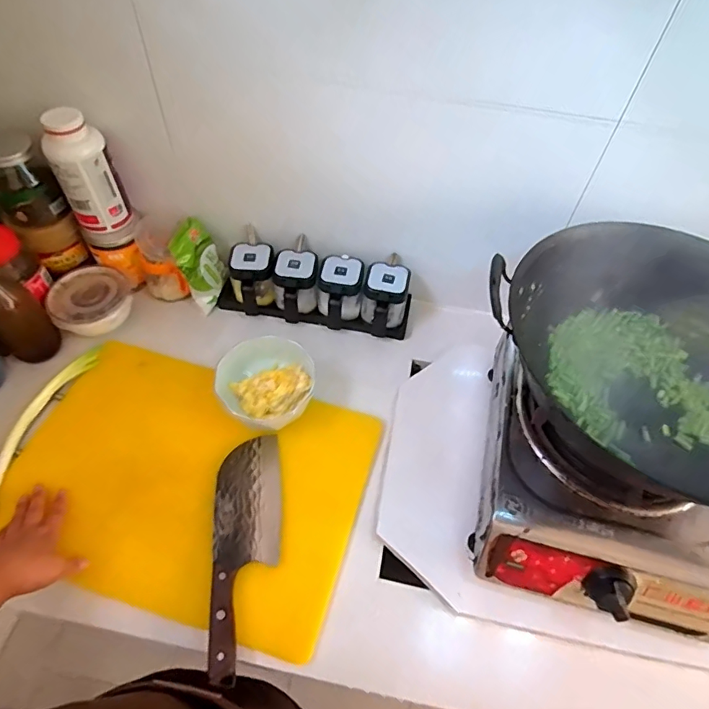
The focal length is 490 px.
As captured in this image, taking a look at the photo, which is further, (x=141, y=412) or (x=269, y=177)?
(x=269, y=177)

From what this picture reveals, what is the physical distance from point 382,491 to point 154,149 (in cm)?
61.6

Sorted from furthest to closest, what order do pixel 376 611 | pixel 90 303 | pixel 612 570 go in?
pixel 90 303 → pixel 376 611 → pixel 612 570

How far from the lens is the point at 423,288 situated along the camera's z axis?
0.864m

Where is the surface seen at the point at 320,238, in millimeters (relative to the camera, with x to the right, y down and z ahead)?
(-57, -197, 835)

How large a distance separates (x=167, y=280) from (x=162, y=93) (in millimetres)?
288

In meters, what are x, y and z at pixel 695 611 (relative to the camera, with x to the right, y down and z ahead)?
(0.380, 0.287, 0.548)

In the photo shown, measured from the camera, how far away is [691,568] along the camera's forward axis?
538 mm

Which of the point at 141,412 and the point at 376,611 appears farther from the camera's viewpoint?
the point at 141,412

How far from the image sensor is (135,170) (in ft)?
2.518

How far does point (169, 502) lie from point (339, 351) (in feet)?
1.142

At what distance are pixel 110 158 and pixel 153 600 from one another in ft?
2.050

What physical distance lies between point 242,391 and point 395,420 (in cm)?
23.3

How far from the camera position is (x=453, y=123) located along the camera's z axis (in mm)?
731

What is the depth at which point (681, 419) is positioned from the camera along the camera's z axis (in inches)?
23.49

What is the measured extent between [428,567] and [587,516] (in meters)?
0.203

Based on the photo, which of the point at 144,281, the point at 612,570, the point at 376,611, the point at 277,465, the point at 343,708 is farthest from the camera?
the point at 343,708

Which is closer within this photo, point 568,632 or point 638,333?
point 568,632

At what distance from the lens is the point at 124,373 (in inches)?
30.14

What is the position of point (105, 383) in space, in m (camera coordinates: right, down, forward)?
(-0.383, 0.045, 0.755)

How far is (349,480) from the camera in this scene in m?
0.688

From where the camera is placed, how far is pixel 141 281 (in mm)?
882

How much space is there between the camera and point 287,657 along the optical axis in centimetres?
55.9
